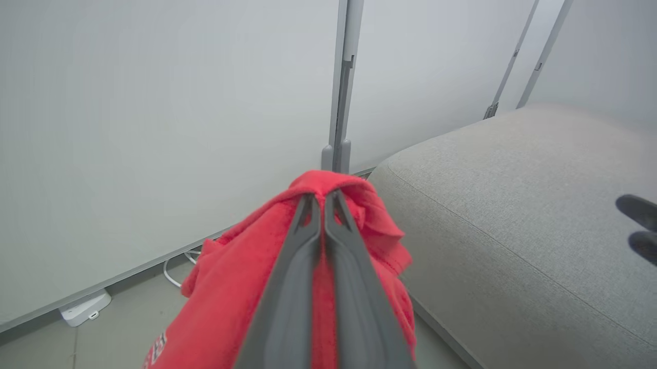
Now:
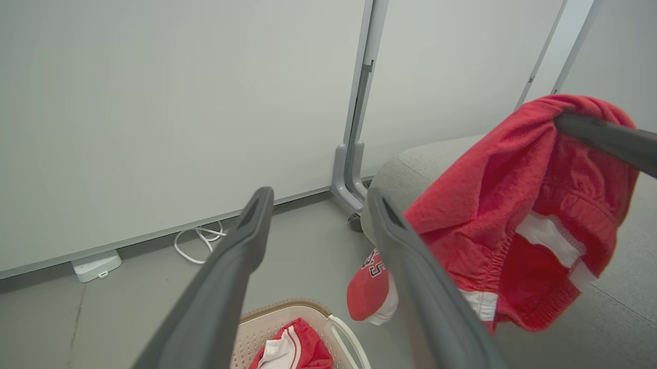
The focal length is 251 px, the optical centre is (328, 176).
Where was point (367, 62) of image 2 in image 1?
[347, 58]
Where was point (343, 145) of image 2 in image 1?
[328, 147]
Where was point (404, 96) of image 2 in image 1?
[389, 88]
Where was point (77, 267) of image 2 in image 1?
[64, 313]
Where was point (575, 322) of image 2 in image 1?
[578, 344]
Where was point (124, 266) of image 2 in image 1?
[114, 303]
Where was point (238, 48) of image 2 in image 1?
[201, 63]
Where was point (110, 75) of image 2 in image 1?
[57, 115]
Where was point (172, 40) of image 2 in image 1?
[123, 65]
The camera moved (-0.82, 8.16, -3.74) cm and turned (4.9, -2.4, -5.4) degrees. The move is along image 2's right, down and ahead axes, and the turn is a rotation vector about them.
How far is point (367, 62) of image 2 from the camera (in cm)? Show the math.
In image 1: (347, 58)
Lens distortion: small
Corrected for the turn = (347, 58) rotated by (-4.9, 2.4, 5.4) degrees = (366, 85)
Shift in y = 85 - 62 = 23 px
Pixels from centre = 85 - 176 = -91 px
Depth = (focal length * move down - pixels from centre * move ahead) / shift = (251 * 8.16 - (-91) * (-3.74)) / 23 = (2048.16 - 340.34) / 23 = 1707.82 / 23 = 74.3 cm
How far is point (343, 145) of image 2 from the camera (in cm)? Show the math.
In image 1: (328, 147)
Lens distortion: small
Corrected for the turn = (328, 147) rotated by (-4.9, 2.4, 5.4) degrees = (340, 169)
Shift in y = 169 - 145 = 24 px
Pixels from centre = 169 - 176 = -7 px
Depth = (focal length * move down - pixels from centre * move ahead) / shift = (251 * 8.16 - (-7) * (-3.74)) / 24 = (2048.16 - 26.18) / 24 = 2021.98 / 24 = 84.2 cm
